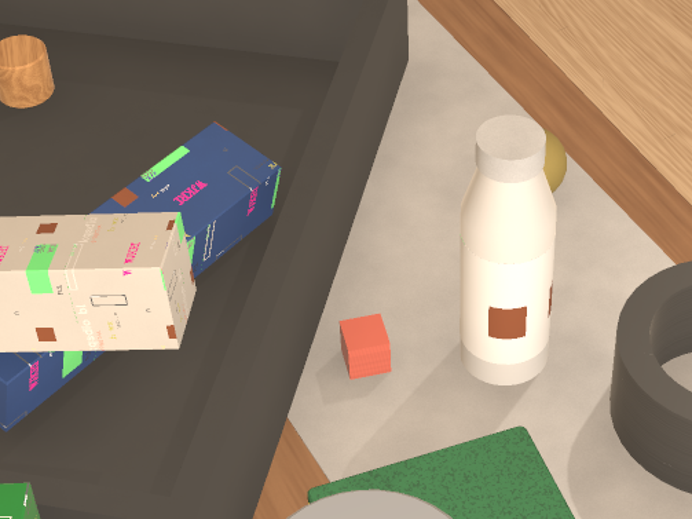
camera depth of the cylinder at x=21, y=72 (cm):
91.3
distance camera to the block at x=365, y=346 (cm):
76.4
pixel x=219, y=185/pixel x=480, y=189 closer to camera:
pixel x=480, y=189
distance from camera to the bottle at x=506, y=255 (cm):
70.9
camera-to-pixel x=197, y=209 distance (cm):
80.1
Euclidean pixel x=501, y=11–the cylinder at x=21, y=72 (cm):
28.9
